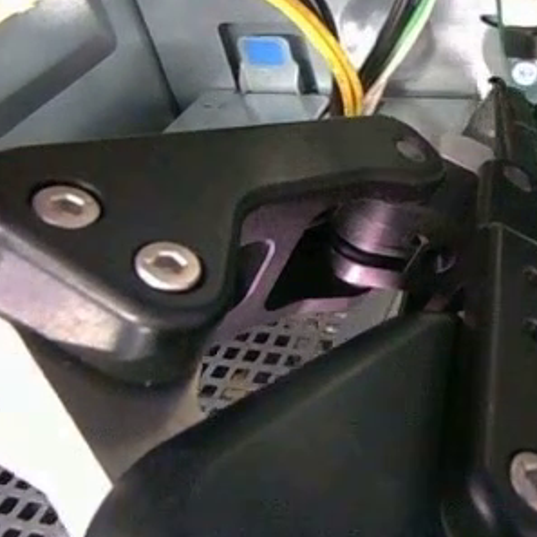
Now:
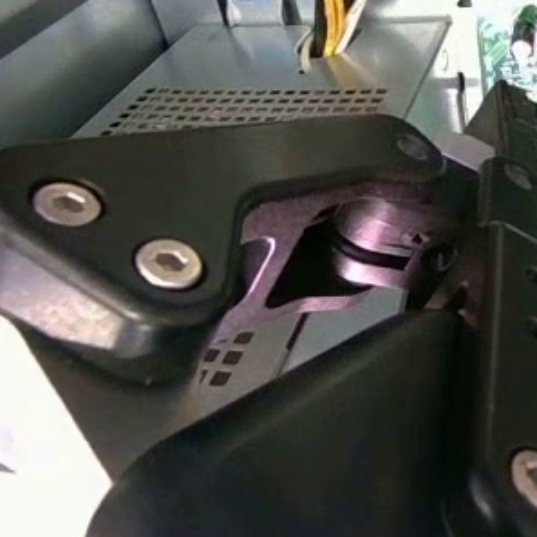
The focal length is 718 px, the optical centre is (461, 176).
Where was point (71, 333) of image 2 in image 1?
on the gripper
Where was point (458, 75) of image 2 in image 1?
hidden
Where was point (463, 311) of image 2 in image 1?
on the gripper
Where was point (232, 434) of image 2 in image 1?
on the gripper
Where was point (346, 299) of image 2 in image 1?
on the gripper
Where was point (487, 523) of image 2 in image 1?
on the gripper
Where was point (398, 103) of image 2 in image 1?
hidden
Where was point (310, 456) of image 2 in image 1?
on the gripper
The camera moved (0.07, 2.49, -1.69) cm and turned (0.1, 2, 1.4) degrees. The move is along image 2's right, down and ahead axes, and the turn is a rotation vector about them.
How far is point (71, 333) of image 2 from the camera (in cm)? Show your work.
Same point in image 1: it moves with the camera, so can't triangulate
Estimated depth ≈ 6.7 cm
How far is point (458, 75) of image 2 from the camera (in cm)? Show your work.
Same point in image 1: hidden, so can't triangulate
Estimated depth ≈ 21.9 cm
